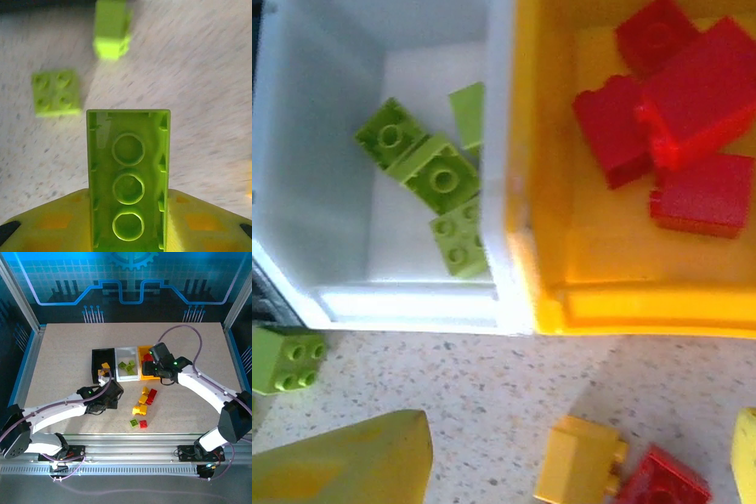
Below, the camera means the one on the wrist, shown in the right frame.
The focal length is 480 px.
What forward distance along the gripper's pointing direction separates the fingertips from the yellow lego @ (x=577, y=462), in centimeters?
Roughly 7.9 cm.
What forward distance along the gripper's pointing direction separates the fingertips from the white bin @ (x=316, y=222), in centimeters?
Roughly 14.8 cm.
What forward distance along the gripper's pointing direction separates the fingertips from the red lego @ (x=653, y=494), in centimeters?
Roughly 7.2 cm.
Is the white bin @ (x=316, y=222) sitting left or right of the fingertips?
Left.
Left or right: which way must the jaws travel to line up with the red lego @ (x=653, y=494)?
Right.
